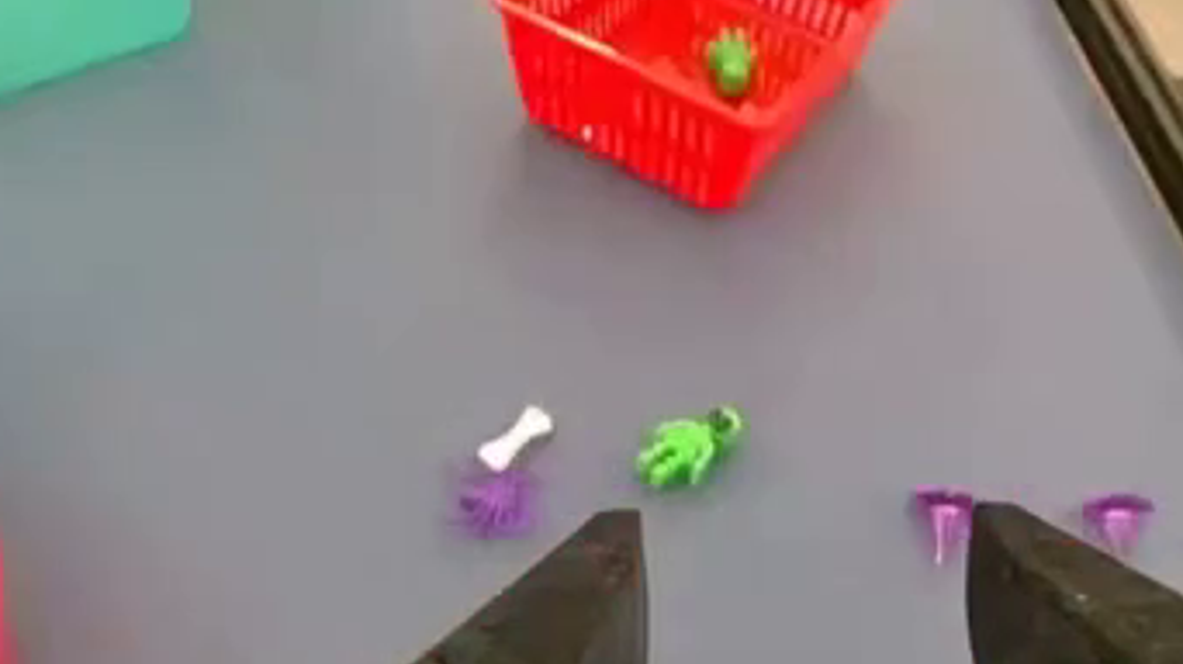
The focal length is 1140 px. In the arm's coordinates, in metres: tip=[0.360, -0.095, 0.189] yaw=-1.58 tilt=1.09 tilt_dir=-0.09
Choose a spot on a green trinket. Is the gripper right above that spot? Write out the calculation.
Green trinket: pixel (690, 444)
Where the gripper would land: below the image
Offset right in the image ≈ 0.018 m
Offset up in the image ≈ 0.155 m
Image right, in the arm's axes = (cos(yaw), sin(yaw)) = (cos(-1.58), sin(-1.58)) = (-0.009, -1.000)
Image up, in the arm's axes = (-sin(yaw), cos(yaw)) = (1.000, -0.009)
Move = offset right × image right + offset up × image up = 0.018 × (-0.009, -1.000) + 0.155 × (1.000, -0.009) = (0.155, -0.019) m
New position = tip + move = (0.360, -0.095) + (0.155, -0.019) = (0.515, -0.114) m
Distance to move = √(0.155² + (-0.019)²) = 0.156 m
Lined up (within 0.02 m)? 0.156 ≥ 0.02, so no
